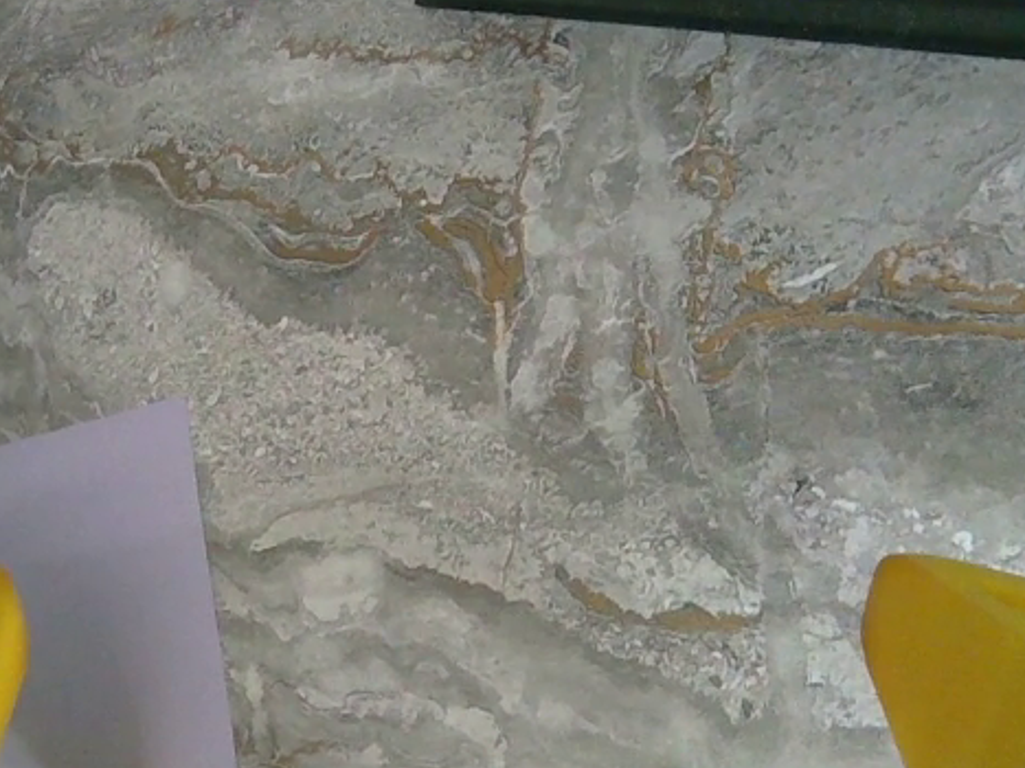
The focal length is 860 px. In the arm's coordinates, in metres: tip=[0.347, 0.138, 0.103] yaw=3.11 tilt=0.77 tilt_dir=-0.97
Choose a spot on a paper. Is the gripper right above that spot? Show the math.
Paper: at (86, 507)
Where the gripper would land: (665, 515)
Error right in the picture ≈ -0.164 m
Error up in the picture ≈ -0.005 m
Picture right, in the arm's axes = (cos(yaw), sin(yaw)) = (cos(3.11), sin(3.11)) = (-1.000, 0.032)
Picture up, in the arm's axes = (-sin(yaw), cos(yaw)) = (-0.032, -1.000)
Move = error right * picture right + error up * picture up = -0.164 * (-1.000, 0.032) + (-0.005) * (-0.032, -1.000) = (0.164, 0.000) m
New position = tip + move = (0.347, 0.138) + (0.164, 0.000) = (0.511, 0.138) m
Distance to move = sqrt(0.164^2 + 0.000^2) = 0.164 m
Lined up (within 0.02 m)? 0.164 >= 0.02, so no
